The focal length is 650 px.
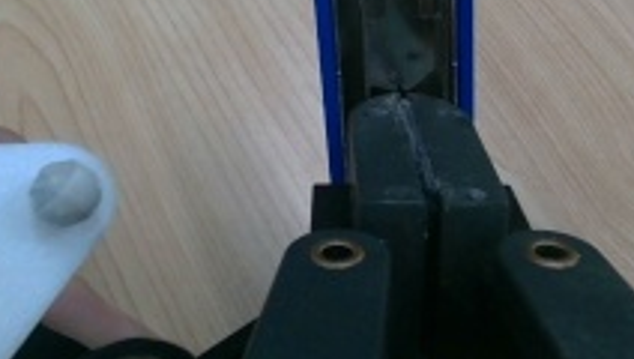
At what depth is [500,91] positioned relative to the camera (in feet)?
0.730

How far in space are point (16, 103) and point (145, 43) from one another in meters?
0.048

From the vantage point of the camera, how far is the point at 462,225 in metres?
0.076

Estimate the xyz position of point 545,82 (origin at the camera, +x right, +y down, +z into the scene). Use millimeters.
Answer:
(81, -34, 223)

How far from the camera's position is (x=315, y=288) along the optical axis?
6.7 cm

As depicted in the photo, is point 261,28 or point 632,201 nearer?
point 632,201

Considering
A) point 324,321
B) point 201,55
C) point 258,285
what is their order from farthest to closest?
1. point 201,55
2. point 258,285
3. point 324,321

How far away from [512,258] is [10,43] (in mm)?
224

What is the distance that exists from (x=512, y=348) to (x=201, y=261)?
134 mm

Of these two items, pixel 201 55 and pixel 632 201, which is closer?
pixel 632 201

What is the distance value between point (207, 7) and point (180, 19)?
1.1 cm

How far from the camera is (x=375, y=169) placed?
8.4cm

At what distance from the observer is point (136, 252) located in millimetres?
196

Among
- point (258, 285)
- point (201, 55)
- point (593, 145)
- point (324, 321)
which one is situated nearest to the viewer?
point (324, 321)

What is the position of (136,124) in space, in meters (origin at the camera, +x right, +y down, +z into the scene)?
(-0.060, -0.019, 0.220)

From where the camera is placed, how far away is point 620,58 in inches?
8.98

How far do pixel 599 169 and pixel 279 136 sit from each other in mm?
104

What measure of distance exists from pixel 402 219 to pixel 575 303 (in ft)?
0.071

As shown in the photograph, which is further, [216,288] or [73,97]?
[73,97]

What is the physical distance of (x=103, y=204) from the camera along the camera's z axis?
0.053 metres

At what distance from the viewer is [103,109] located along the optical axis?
0.224 metres

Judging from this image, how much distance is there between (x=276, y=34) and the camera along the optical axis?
239 millimetres

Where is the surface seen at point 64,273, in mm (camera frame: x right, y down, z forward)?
(-20, 7, 53)
